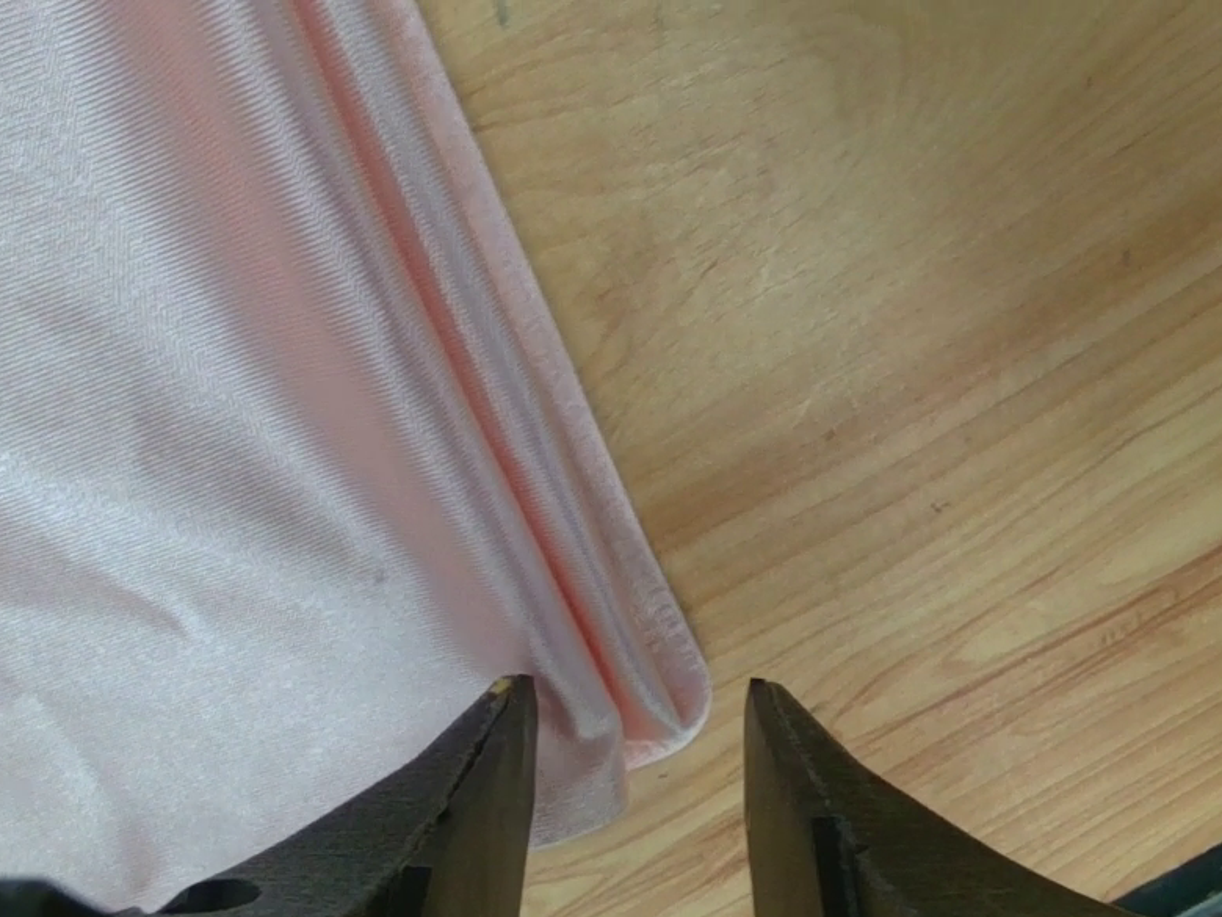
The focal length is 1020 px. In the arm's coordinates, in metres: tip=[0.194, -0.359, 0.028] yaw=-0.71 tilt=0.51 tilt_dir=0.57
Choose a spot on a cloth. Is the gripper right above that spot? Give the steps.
Cloth: at (124, 491)
Spot straight below the gripper: (623, 651)
Gap right in the image: about -0.071 m
Gap up in the image: about 0.030 m
Image right, in the arm's axes = (cos(yaw), sin(yaw)) = (cos(-0.71), sin(-0.71)) = (0.758, -0.652)
Image up, in the arm's axes = (-sin(yaw), cos(yaw)) = (0.652, 0.758)
Move = gap right * image right + gap up * image up = -0.071 * (0.758, -0.652) + 0.030 * (0.652, 0.758) = (-0.034, 0.069) m
Goal = tip + move = (0.194, -0.359) + (-0.034, 0.069) = (0.160, -0.290) m
Distance to move = sqrt((-0.034)^2 + 0.069^2) = 0.077 m
Lined up (within 0.02 m)? 0.077 >= 0.02, so no
